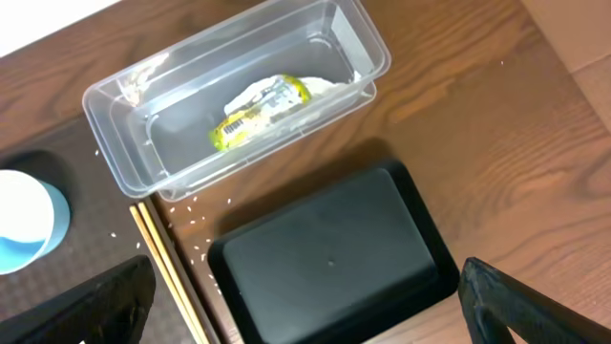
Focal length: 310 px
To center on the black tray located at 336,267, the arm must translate right.
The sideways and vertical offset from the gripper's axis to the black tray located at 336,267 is 4.3 centimeters right and 21.2 centimeters down.
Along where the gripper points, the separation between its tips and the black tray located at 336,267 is 24.5 centimeters.
